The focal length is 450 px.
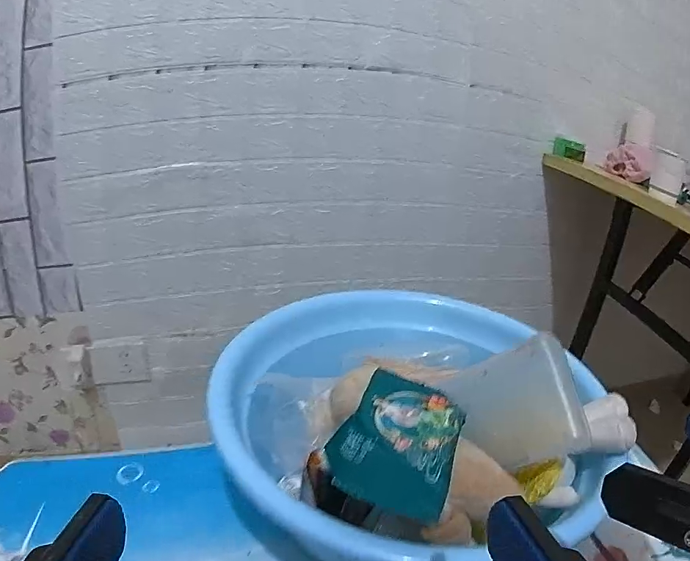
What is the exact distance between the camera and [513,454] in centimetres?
19.4

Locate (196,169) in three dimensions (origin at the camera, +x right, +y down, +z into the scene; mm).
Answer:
(-230, -185, 680)

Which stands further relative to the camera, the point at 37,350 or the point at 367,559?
the point at 37,350

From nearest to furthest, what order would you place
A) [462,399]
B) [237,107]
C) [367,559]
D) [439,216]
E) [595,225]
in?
[367,559] < [462,399] < [237,107] < [439,216] < [595,225]

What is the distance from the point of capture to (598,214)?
94.2 centimetres

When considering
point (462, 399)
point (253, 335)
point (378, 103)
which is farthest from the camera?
point (378, 103)

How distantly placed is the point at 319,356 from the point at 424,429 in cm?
16.4

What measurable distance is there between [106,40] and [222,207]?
0.345 metres

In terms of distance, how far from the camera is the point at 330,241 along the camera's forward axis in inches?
31.51

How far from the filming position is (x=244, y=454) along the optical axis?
0.625 feet

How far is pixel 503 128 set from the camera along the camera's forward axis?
79.6cm

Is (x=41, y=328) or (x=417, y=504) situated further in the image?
(x=41, y=328)

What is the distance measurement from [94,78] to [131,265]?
0.326m

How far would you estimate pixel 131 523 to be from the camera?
240 mm

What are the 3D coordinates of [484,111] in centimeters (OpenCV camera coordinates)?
(25.8, -32.2, 77.1)

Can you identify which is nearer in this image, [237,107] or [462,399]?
[462,399]

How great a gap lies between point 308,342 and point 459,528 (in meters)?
0.193

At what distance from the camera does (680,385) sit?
139.3cm

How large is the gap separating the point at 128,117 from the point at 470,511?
68.7 cm

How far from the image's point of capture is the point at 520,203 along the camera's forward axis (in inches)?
34.42

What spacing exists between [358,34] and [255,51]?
16.6cm

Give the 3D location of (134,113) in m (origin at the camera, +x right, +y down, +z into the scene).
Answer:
(-0.313, -0.274, 0.613)

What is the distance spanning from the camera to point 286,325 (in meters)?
0.320
